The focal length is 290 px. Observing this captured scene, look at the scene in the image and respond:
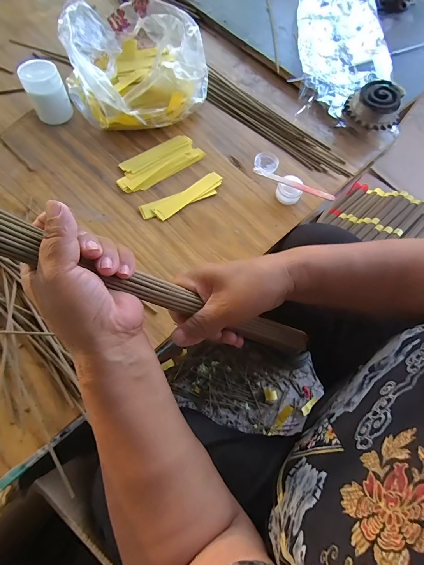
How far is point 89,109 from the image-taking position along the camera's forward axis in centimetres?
46.5

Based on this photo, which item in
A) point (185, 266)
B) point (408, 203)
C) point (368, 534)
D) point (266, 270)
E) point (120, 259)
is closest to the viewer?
point (368, 534)

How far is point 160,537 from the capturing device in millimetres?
201

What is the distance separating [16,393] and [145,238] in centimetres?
23.4

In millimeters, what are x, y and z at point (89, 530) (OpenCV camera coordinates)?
(-123, 249, 295)

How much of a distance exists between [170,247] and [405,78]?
1.727 feet

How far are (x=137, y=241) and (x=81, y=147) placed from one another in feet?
0.64

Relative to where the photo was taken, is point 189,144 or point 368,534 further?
point 189,144

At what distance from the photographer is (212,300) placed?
24.6 centimetres

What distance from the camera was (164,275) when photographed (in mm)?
383

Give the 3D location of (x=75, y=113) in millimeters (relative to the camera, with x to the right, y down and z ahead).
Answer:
(-219, -272, 474)

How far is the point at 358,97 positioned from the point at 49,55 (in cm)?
55.0

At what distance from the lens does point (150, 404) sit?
21.8cm

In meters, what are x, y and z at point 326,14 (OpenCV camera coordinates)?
(0.219, -0.514, 0.564)

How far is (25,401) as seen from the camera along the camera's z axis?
0.31 meters

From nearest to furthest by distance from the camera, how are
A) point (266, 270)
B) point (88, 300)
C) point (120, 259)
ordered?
point (88, 300) < point (120, 259) < point (266, 270)

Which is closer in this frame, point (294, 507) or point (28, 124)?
point (294, 507)

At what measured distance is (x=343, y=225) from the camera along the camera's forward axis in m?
0.86

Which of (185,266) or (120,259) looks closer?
(120,259)

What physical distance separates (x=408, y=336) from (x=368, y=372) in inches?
1.83

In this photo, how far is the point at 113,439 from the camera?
0.21 meters

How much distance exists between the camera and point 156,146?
465 mm

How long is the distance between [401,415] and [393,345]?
7.9 centimetres
